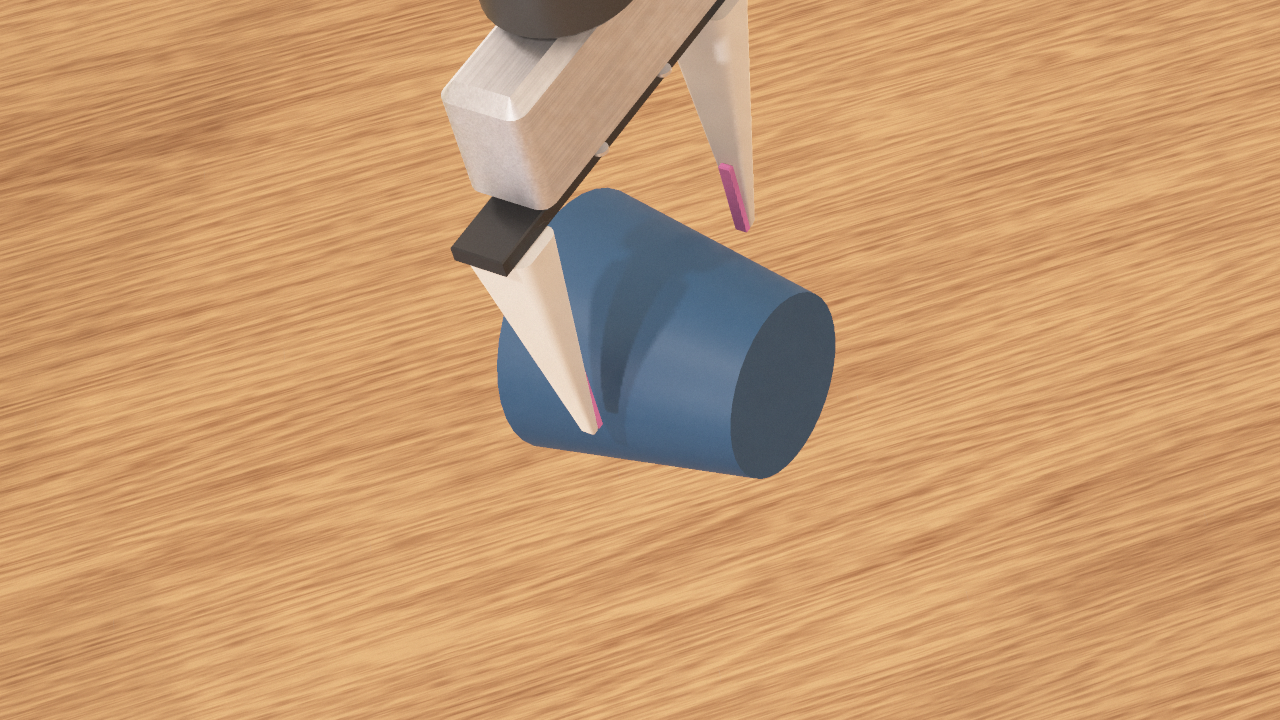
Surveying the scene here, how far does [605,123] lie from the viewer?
110.8cm

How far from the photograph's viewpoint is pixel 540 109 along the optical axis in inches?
42.42

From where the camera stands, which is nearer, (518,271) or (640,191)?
(518,271)

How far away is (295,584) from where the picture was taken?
2.29 m

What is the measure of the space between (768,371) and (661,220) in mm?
63

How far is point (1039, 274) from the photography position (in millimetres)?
2460

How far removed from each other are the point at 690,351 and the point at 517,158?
112 mm

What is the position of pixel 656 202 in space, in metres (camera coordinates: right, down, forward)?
(0.010, -0.100, 2.489)

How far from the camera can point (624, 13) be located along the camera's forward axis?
110.0cm

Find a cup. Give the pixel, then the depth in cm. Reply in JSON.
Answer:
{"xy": [675, 347], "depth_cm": 117.0}

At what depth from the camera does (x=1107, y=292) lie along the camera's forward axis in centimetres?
245.2

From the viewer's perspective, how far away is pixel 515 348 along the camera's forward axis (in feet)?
3.90

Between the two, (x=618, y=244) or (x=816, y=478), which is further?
(x=816, y=478)

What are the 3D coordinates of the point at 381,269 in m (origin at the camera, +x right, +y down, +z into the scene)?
(-0.161, -0.056, 2.448)

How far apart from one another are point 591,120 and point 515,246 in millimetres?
41

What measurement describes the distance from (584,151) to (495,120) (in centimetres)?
3.7

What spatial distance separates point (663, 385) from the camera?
1.17 metres

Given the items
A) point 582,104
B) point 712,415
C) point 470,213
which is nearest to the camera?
point 582,104
